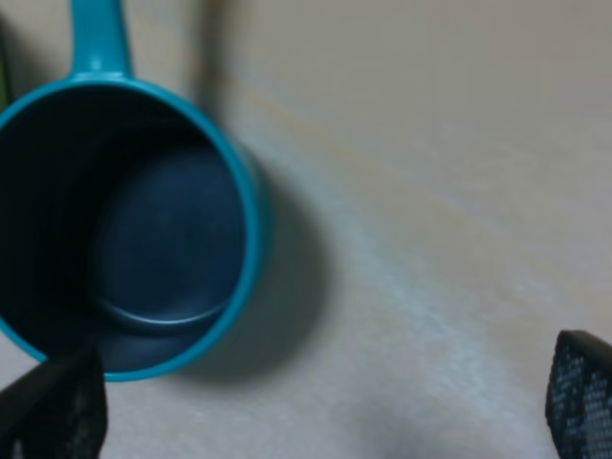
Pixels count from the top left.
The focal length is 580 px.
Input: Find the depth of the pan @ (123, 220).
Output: The pan @ (123, 220) is at a depth of 0.276 meters.
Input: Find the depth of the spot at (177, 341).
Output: The spot at (177, 341) is at a depth of 0.248 meters.
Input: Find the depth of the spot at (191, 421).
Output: The spot at (191, 421) is at a depth of 0.280 meters.
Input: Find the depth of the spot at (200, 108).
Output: The spot at (200, 108) is at a depth of 0.272 meters.
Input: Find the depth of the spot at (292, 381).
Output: The spot at (292, 381) is at a depth of 0.274 meters.
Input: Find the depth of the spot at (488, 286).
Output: The spot at (488, 286) is at a depth of 0.263 meters.
